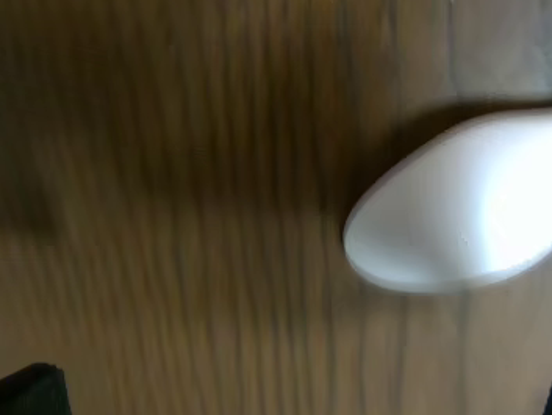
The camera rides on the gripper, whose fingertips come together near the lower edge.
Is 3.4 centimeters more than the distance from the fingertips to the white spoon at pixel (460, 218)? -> nope
